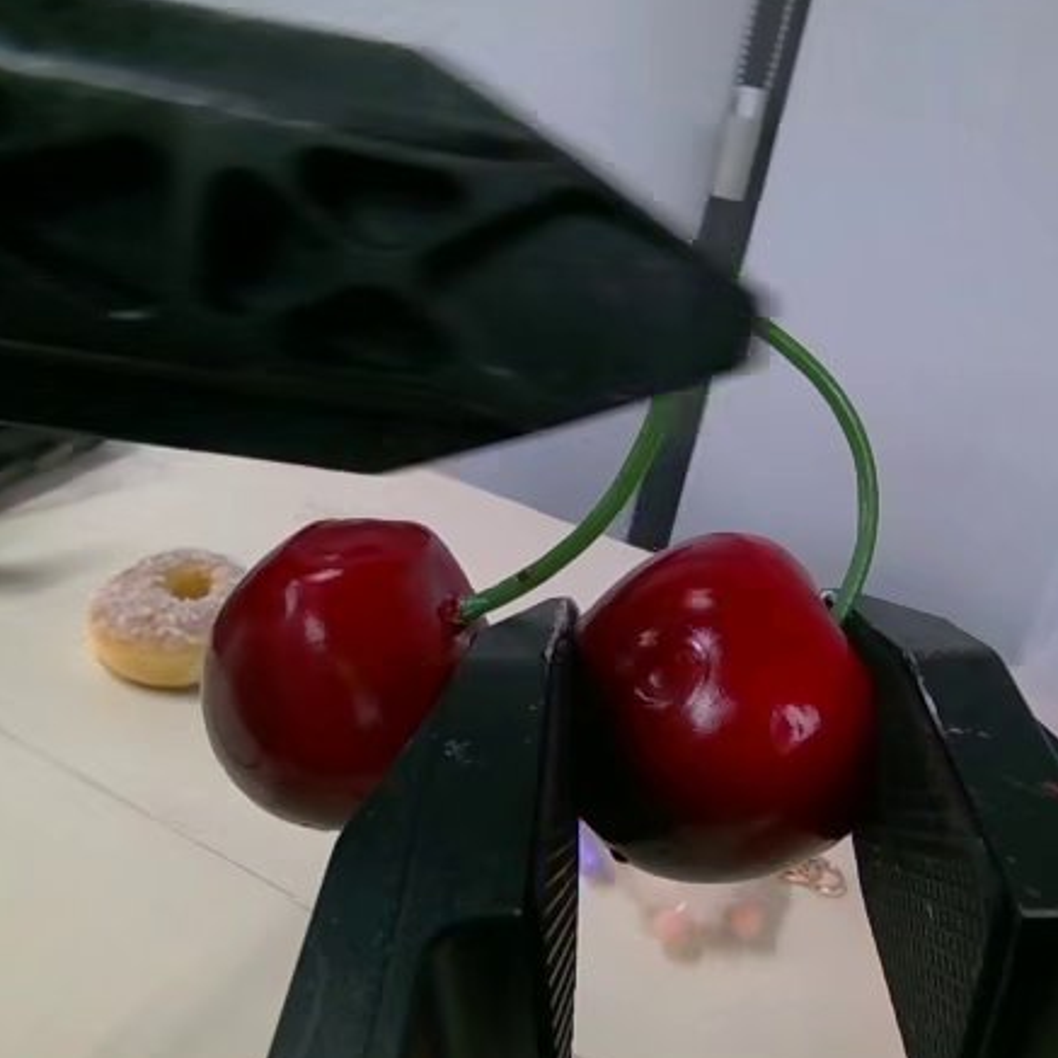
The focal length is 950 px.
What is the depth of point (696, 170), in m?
0.74
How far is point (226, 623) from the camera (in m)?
0.09
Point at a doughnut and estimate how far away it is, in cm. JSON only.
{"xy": [156, 611], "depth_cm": 42.5}
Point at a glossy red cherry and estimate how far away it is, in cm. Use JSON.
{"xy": [725, 700], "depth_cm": 7.7}
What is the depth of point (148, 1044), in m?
0.28
